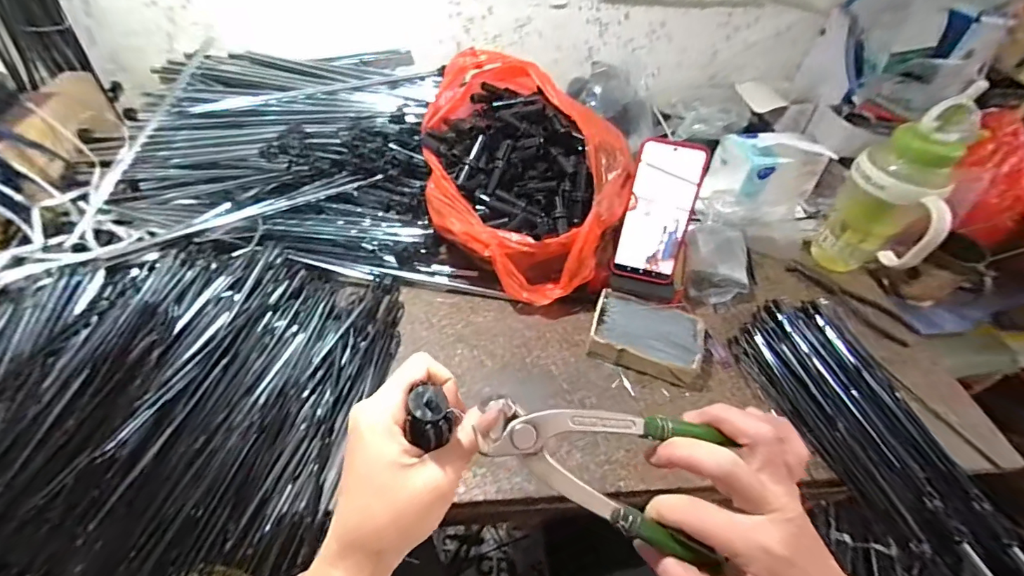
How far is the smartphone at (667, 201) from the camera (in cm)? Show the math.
Edges: (679, 141), (644, 280)
Physical span parallel to the image plane ≈ 17.1 cm
Span in the image = √((679 − 644)² + (280 − 141)²) = 143 px
Focal length ≈ 450 px
Depth = focal length × physical span / span in the image = 450 × 17.1 / 143 = 53.8 cm
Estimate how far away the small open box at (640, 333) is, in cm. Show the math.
Edges: (590, 327), (709, 367)
Physical span parallel to the image plane ≈ 15.2 cm
Span in the image = √((709 − 590)² + (367 − 327)²) = 126 px
Depth = focal length × physical span / span in the image = 450 × 15.2 / 126 = 54.3 cm
